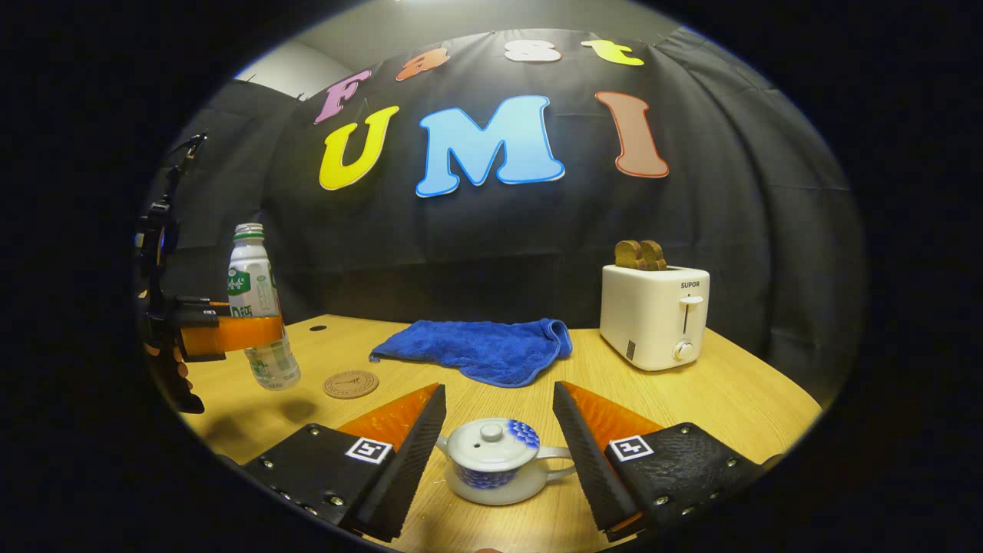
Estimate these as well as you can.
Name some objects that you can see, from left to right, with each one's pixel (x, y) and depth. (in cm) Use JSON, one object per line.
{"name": "yellow letter U", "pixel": [333, 175], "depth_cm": 55.8}
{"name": "round wooden coaster", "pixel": [355, 383], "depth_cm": 29.0}
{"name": "blue towel", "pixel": [501, 355], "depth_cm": 37.1}
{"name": "blue letter M", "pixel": [517, 124], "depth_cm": 47.1}
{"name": "brown letter I", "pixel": [639, 157], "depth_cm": 45.3}
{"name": "white toaster", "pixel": [656, 320], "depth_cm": 26.2}

